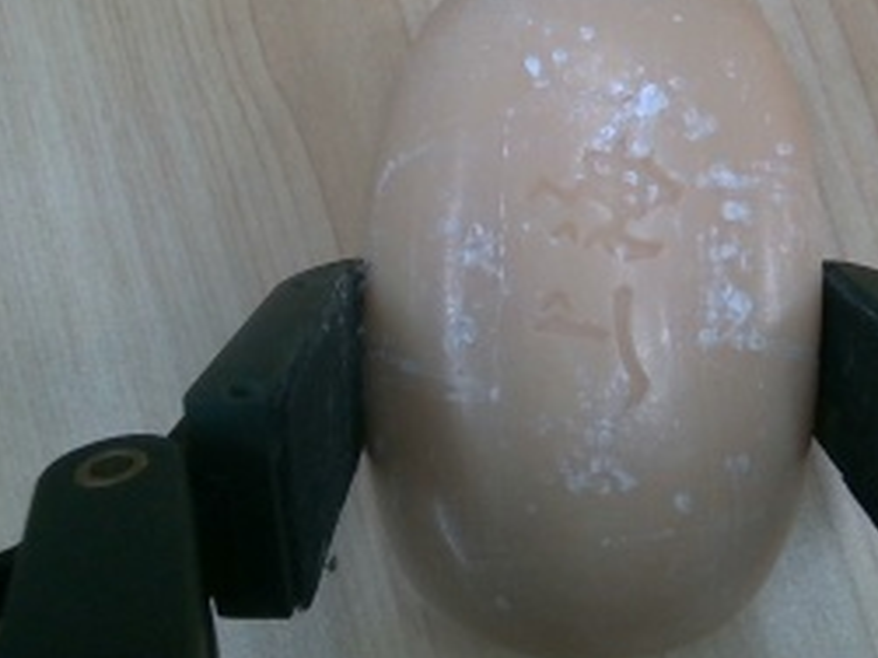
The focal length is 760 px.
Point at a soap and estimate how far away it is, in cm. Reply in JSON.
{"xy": [596, 229], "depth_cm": 7.6}
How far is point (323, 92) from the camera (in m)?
0.117
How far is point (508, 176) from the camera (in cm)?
7.7
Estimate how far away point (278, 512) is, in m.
0.066
